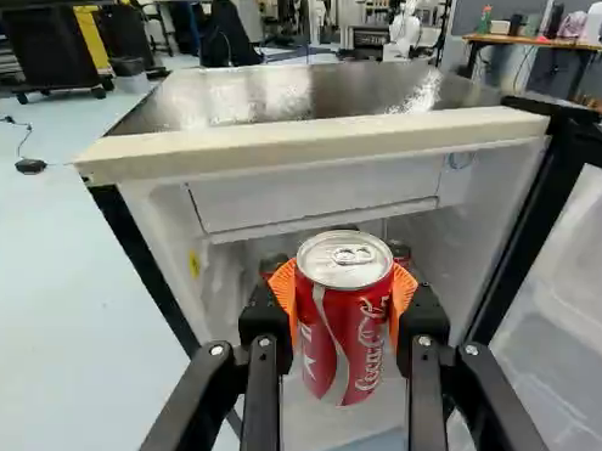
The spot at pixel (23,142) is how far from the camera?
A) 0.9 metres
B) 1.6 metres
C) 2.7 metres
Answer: C
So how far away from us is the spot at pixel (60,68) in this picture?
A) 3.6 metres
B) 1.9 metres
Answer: A
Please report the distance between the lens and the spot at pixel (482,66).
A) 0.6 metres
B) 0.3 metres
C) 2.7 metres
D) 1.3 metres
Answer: C
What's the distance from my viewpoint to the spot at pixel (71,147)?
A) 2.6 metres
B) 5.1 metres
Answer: A
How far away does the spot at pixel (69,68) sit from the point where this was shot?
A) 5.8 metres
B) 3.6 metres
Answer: B
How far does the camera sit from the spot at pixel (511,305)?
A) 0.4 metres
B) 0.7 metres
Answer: A
